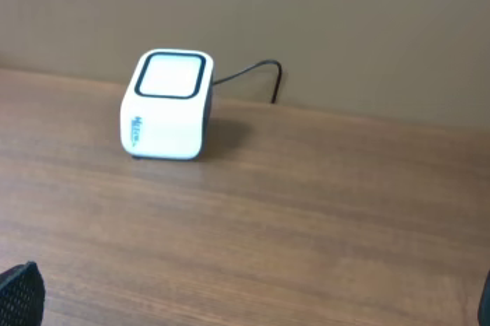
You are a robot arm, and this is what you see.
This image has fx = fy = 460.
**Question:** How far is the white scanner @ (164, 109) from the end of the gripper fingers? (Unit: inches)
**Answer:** 16 inches

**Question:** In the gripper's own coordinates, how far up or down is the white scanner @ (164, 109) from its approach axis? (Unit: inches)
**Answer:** down: 5 inches

